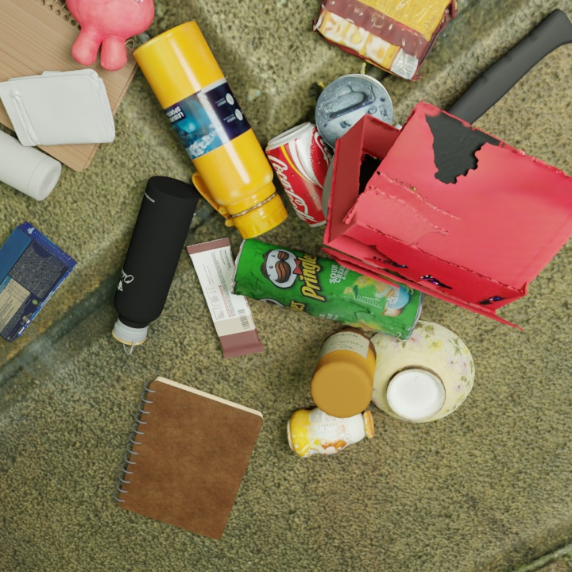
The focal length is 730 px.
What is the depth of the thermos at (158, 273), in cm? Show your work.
Opposite edges: (178, 179), (124, 345)
Physical size across the line of sight ≈ 21.2 cm
Size in the image = sqrt((178 - 124)^2 + (345 - 179)^2) = 175 px
Depth = focal length * physical size / size in the image = 730 * 21.2 / 175 = 88.4 cm
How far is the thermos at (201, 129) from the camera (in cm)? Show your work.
Opposite edges: (161, 34), (262, 233)
Physical size across the line of sight ≈ 25.0 cm
Size in the image = sqrt((262 - 161)^2 + (233 - 34)^2) = 223 px
Depth = focal length * physical size / size in the image = 730 * 25.0 / 223 = 81.8 cm
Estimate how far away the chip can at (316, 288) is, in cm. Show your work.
Opposite edges: (234, 263), (420, 315)
Physical size across the line of sight ≈ 22.8 cm
Size in the image = sqrt((420 - 234)^2 + (315 - 263)^2) = 193 px
Depth = focal length * physical size / size in the image = 730 * 22.8 / 193 = 86.2 cm
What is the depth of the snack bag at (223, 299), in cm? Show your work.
Opposite edges: (207, 241), (243, 355)
Physical size across the line of sight ≈ 14.9 cm
Size in the image = sqrt((243 - 207)^2 + (355 - 241)^2) = 120 px
Depth = focal length * physical size / size in the image = 730 * 14.9 / 120 = 90.6 cm
